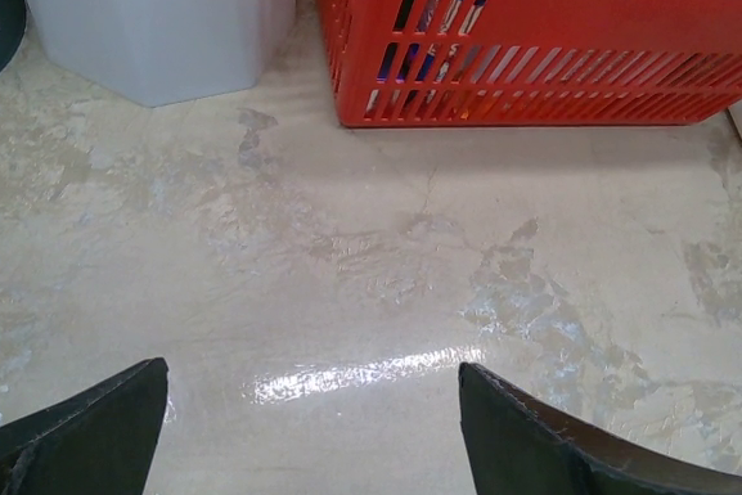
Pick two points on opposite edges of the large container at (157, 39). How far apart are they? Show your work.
Actual size ~ 18.3 cm
Opposite edges: (41, 41), (282, 41)
Apparent size = 282 - 41 = 241 px
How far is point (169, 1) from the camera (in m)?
0.32
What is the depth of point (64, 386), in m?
0.32
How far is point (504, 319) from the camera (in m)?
0.39
